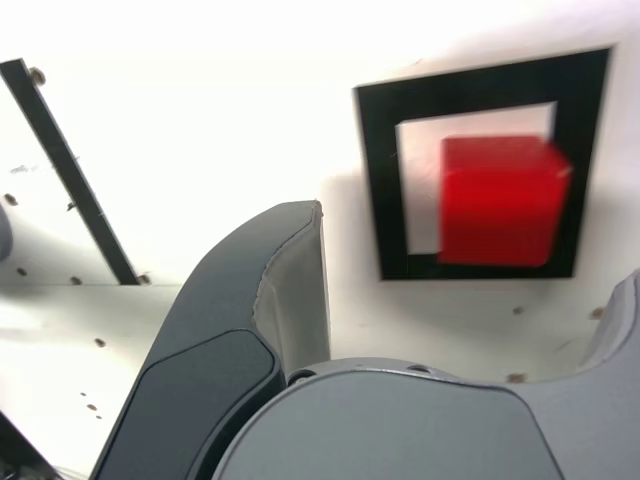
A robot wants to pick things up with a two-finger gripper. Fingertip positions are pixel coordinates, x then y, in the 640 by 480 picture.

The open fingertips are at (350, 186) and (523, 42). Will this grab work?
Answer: No

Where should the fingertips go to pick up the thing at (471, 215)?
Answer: [[412, 188], [571, 188]]

